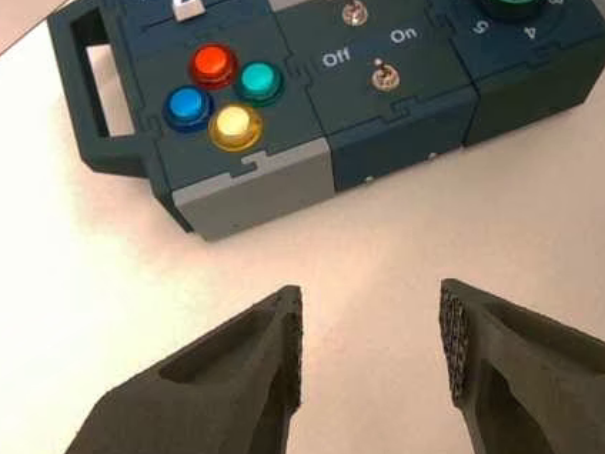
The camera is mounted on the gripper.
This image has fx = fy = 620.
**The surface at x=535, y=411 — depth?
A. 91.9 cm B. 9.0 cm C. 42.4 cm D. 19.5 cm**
B. 9.0 cm

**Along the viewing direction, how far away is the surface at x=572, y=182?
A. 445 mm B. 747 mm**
A. 445 mm

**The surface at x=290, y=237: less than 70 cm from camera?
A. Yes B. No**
A. Yes

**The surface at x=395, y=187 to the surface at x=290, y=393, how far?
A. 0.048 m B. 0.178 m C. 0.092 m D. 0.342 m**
D. 0.342 m

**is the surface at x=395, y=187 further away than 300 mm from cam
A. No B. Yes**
B. Yes

